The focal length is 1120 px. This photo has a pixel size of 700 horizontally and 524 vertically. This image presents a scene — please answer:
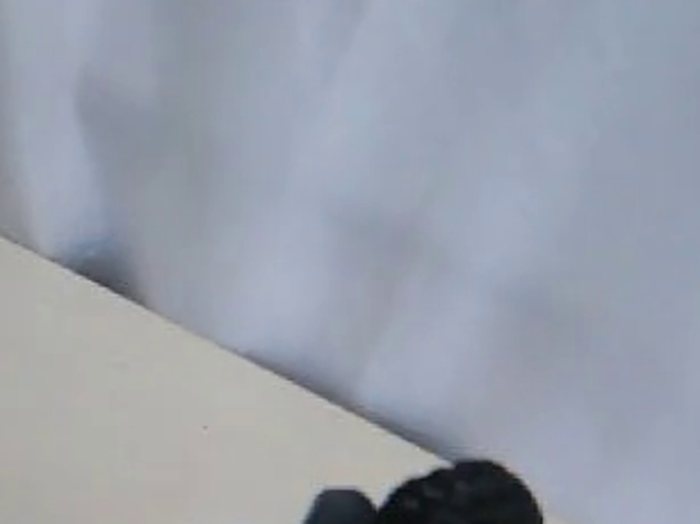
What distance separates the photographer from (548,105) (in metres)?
0.489

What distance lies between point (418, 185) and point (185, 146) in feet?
0.413

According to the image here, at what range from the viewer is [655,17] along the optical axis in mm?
453

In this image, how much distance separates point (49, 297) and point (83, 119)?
0.101 meters

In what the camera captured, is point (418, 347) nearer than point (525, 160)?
No

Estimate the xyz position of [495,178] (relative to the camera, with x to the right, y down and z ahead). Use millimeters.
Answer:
(67, -38, 516)

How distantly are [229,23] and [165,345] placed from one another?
18.4 cm

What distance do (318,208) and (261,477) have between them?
138 millimetres

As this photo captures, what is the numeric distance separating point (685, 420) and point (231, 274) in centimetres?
24.5

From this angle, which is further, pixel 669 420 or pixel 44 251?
pixel 44 251

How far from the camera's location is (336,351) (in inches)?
23.77

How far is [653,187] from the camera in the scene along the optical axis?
1.603 ft

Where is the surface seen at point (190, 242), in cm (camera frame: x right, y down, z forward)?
(-8.6, -1.0, 60.7)

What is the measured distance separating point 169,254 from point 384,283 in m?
0.126

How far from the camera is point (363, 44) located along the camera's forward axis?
50.9 cm

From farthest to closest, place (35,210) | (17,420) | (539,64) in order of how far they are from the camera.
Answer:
(35,210) > (17,420) > (539,64)

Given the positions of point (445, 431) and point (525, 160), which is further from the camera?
point (445, 431)

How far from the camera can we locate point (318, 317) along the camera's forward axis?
1.960 ft

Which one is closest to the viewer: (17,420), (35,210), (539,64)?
(539,64)

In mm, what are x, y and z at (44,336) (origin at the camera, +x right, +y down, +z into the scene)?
(-162, 39, 597)

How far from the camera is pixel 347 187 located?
1.805 feet

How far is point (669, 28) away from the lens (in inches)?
17.86

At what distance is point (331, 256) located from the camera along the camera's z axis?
22.61 inches
